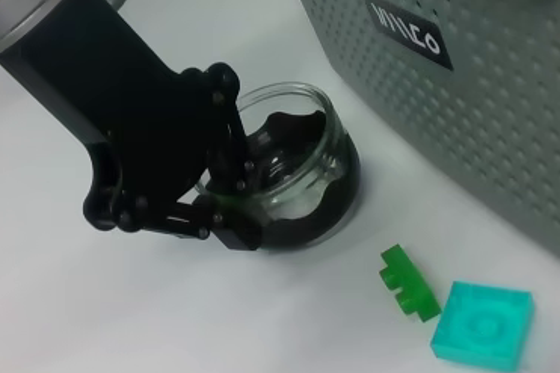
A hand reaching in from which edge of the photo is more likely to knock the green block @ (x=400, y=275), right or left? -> Right.
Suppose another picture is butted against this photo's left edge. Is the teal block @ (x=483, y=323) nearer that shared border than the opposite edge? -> No.
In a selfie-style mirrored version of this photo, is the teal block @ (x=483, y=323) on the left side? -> Yes.
